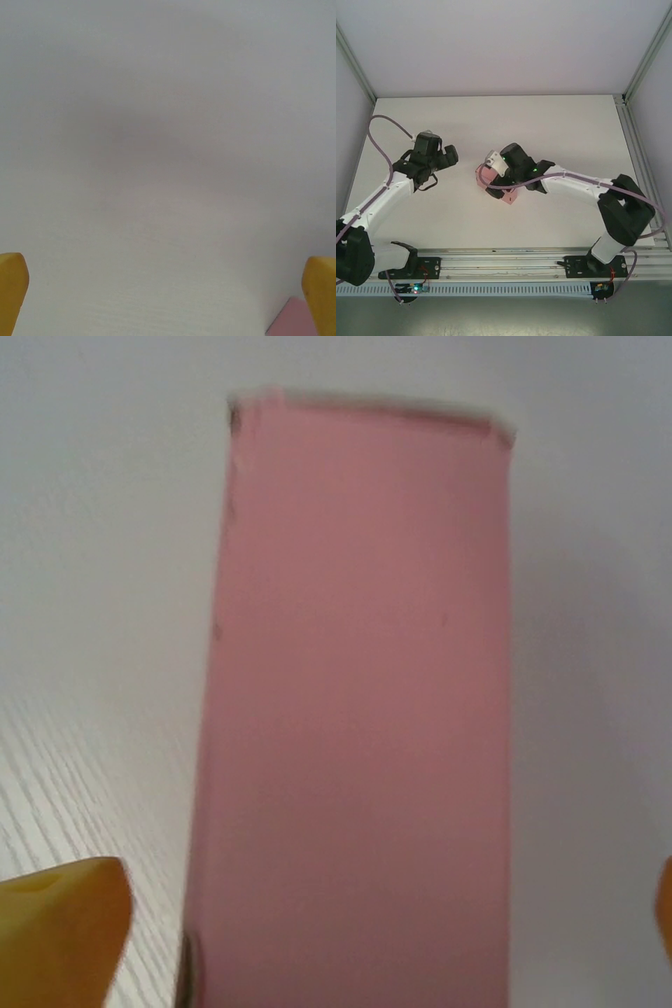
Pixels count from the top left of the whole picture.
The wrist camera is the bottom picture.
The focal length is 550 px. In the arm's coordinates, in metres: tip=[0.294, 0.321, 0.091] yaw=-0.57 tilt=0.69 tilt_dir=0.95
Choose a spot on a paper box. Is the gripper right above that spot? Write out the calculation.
Paper box: pixel (364, 686)
Where the gripper would land: (399, 879)
Gap right in the image ≈ -0.006 m
Gap up in the image ≈ 0.030 m
Image right, in the arm's axes = (cos(yaw), sin(yaw)) = (cos(-0.57), sin(-0.57)) = (0.842, -0.540)
Image up, in the arm's axes = (-sin(yaw), cos(yaw)) = (0.540, 0.842)
Move = gap right × image right + gap up × image up = -0.006 × (0.842, -0.540) + 0.030 × (0.540, 0.842) = (0.011, 0.028) m
Target = tip + move = (0.294, 0.321) + (0.011, 0.028) = (0.305, 0.349) m
Length of the move = √(0.011² + 0.028²) = 0.030 m
Lined up (within 0.02 m)? 0.030 ≥ 0.02, so no
